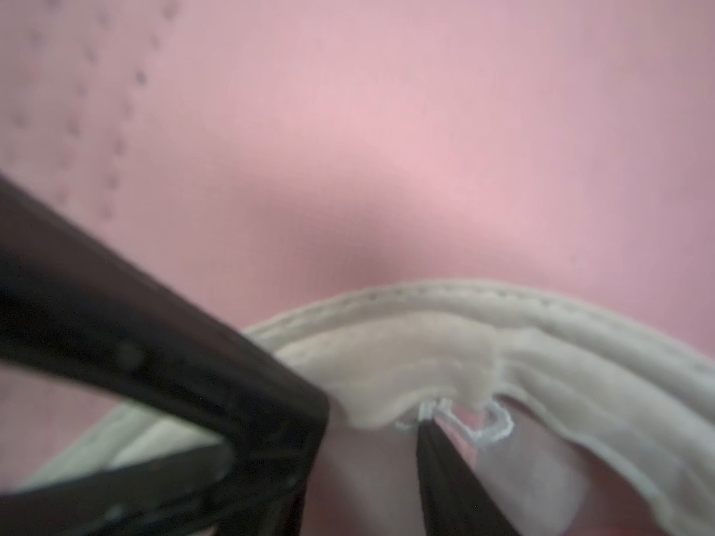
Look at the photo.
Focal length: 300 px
Can you see whether point (x=429, y=474) or point (x=245, y=176) is farther from the camera? -> point (x=429, y=474)
Depth reading at point (x=691, y=177)? In inches, please. No need to be exact. Just the number. -> 2
Estimate depth: point (x=469, y=31). In inches, please. No need to be exact. Just the number. -> 2
Check: point (x=438, y=453) nearer than 5 inches to camera? (Y/N) -> Y
What is the depth value of point (x=323, y=125)? In inches, please. No need to be exact. Just the number. -> 2
How far is point (x=469, y=31) to point (x=429, y=474)? In inches, please. No need to be exact. Just the number. -> 3
what depth is point (x=539, y=206) at
In inches, please. No need to be exact. Just the number. -> 2
How far is point (x=691, y=177) from point (x=438, y=453)? In inches, please. No need to be exact. Just the number. -> 3
